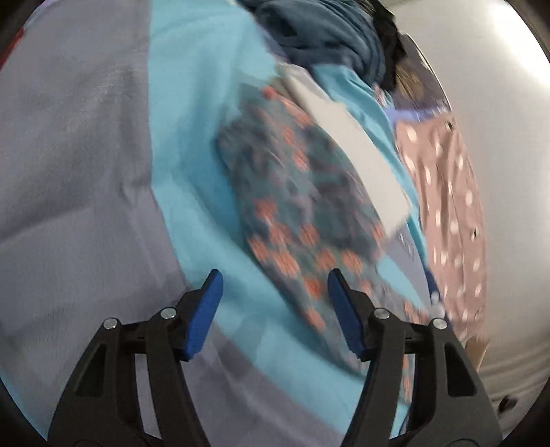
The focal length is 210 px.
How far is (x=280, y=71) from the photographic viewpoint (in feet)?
0.63

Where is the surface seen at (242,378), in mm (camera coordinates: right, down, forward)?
(-20, 99, 101)

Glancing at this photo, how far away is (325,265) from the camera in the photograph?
157mm

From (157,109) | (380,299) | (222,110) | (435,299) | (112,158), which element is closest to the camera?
(112,158)

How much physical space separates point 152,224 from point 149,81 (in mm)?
108

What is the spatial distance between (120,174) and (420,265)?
49.5cm

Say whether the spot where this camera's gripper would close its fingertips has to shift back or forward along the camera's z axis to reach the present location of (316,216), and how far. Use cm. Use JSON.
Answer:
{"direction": "forward", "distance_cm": 3.7}

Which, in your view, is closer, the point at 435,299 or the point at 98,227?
the point at 98,227

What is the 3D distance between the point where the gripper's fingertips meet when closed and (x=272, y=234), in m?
0.03

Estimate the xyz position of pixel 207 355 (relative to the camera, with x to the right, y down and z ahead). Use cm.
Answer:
(-4.1, 8.2, 10.2)

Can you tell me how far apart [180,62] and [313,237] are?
0.621ft

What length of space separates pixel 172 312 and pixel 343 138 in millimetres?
231

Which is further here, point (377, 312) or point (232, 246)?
point (232, 246)

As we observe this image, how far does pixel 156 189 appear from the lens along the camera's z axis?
0.12 m

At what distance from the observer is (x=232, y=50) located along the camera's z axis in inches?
6.76

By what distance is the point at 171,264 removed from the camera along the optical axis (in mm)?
115

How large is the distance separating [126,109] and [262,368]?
0.634ft

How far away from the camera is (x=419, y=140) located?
74.2 centimetres

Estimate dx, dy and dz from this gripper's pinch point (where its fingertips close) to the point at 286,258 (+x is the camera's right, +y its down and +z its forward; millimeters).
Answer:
(8, -6, 20)

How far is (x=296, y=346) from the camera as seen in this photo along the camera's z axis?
0.428 ft

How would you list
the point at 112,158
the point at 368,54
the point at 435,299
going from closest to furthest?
the point at 112,158 → the point at 368,54 → the point at 435,299

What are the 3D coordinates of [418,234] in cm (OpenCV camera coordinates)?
(40.4, 4.6, 49.4)

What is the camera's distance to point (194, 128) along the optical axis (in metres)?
0.14

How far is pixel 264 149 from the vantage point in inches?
5.59

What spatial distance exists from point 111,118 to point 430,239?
36.11 inches

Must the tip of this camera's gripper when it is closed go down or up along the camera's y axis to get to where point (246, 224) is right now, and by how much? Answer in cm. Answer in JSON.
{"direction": "up", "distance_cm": 3.0}

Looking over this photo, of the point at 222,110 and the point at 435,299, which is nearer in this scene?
the point at 222,110
